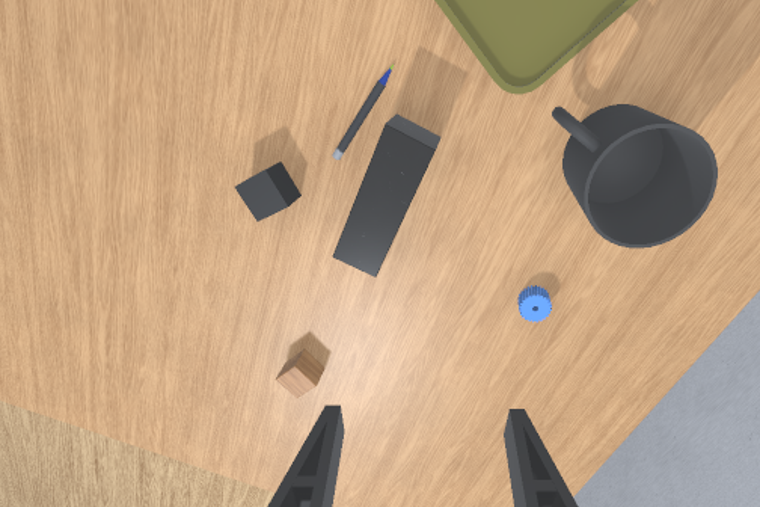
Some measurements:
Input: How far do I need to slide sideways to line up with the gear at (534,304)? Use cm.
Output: right: 11.6 cm
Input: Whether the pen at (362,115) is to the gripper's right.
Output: no
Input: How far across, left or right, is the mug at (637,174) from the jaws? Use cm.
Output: right: 19.7 cm
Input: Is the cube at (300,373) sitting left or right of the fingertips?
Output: left
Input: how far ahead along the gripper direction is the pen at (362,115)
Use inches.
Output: around 13.9 in
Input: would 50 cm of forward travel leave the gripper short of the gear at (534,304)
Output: no
